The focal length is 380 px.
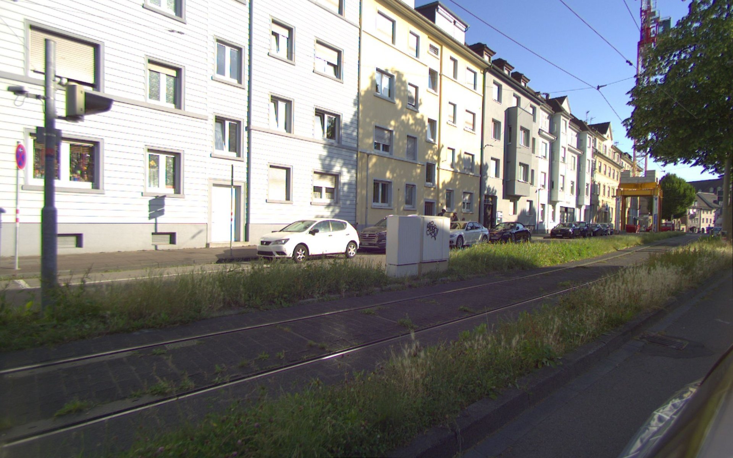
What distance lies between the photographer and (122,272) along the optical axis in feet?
31.4

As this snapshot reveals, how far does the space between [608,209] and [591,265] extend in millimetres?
61858

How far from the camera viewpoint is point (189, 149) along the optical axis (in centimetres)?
1387

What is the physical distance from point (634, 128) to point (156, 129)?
89.0 feet

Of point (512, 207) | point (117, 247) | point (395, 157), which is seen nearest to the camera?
point (117, 247)

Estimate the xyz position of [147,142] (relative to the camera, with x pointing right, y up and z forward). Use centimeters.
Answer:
(-725, 268, 1283)

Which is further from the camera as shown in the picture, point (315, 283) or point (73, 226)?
point (73, 226)

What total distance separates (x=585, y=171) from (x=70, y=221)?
56.2m

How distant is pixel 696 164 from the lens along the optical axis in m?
28.5

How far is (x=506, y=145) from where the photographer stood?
33.6 metres

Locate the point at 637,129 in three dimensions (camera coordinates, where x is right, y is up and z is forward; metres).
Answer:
(17.37, 5.77, 23.85)

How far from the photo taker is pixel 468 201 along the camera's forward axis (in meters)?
30.2

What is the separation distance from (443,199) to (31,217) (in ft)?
71.9

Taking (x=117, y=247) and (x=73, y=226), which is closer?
(x=73, y=226)

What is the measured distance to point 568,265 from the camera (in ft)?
44.1

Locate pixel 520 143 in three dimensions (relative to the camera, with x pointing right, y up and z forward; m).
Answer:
(14.22, 6.94, 33.79)

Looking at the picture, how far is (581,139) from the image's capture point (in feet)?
169

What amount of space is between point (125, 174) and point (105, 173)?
0.54 m

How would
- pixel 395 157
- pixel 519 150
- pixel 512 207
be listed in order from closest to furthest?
pixel 395 157
pixel 519 150
pixel 512 207

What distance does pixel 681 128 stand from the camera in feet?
66.8

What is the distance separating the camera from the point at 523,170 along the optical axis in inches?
1387

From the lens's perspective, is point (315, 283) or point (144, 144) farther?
point (144, 144)

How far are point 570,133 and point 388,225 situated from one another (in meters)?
44.4
